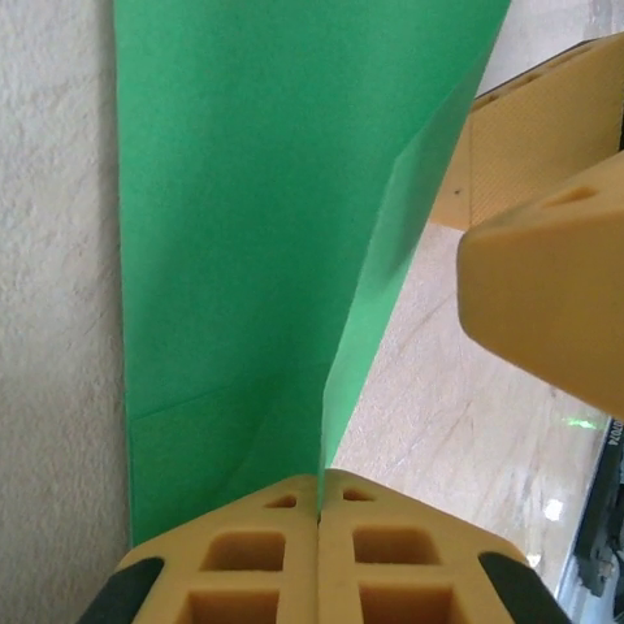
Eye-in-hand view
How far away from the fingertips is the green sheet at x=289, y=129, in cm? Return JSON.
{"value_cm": 6.8}
